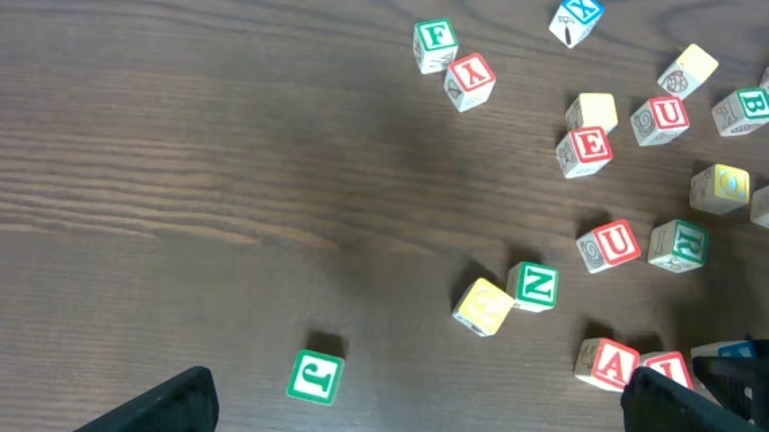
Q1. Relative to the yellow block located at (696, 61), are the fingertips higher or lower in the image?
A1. lower

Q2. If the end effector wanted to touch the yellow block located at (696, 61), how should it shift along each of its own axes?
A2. 247 mm right; 45 mm up; 343 mm forward

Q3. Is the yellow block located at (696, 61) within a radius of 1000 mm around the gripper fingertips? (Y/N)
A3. Y

